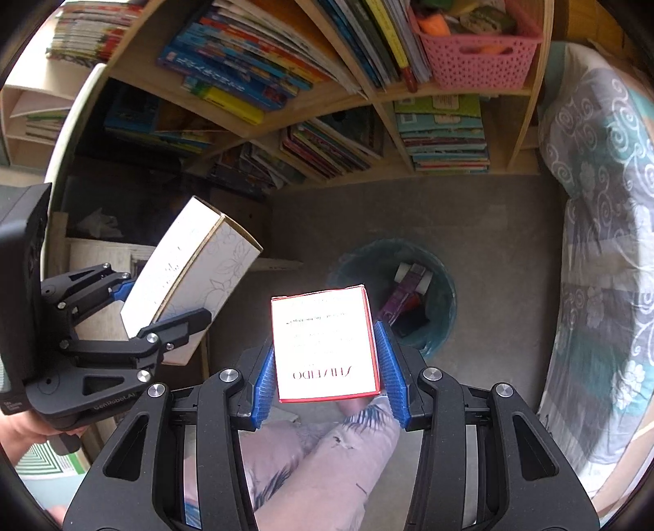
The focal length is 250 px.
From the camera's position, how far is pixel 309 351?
3.52 inches

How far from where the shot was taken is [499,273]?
55.6 centimetres

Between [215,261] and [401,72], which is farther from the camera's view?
[401,72]

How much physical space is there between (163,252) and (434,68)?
385 mm

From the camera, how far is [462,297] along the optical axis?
0.600 metres

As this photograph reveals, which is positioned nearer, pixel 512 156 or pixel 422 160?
pixel 512 156

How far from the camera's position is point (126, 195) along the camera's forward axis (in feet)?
1.788

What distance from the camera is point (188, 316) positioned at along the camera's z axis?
133 millimetres

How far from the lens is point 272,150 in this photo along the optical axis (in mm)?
552

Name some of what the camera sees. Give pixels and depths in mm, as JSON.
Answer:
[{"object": "small box", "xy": [324, 343], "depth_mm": 90}]

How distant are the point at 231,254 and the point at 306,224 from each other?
2.254ft

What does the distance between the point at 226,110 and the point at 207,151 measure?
191mm

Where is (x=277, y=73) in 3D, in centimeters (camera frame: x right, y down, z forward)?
(-9.6, -35.2, 35.2)

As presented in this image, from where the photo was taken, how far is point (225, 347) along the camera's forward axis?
98.1 cm

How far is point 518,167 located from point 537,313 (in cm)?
40.8

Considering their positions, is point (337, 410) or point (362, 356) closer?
point (362, 356)

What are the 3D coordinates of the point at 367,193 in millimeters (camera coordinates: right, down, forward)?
(113, -222, 738)

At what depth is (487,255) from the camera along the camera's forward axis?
22.58 inches
